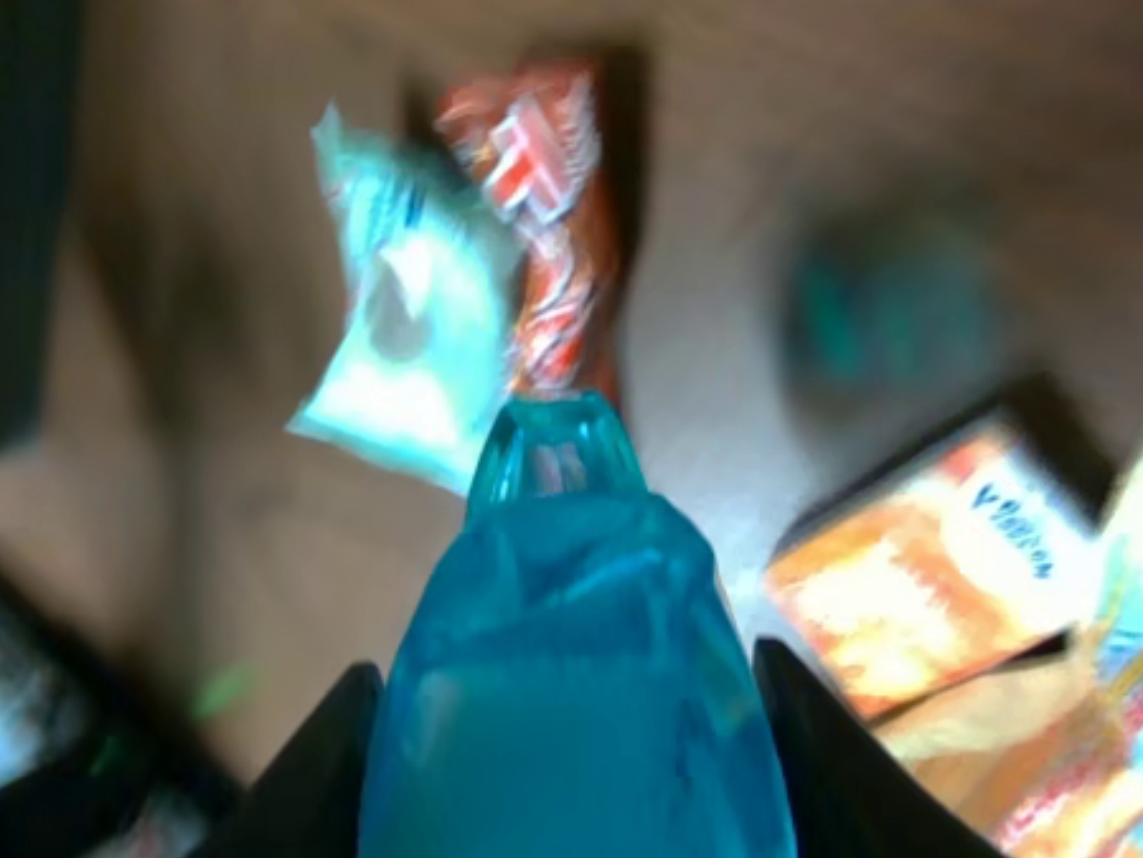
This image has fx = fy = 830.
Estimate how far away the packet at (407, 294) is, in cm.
29.2
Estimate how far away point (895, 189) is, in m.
0.223
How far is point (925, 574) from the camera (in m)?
0.209
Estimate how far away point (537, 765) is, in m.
0.072
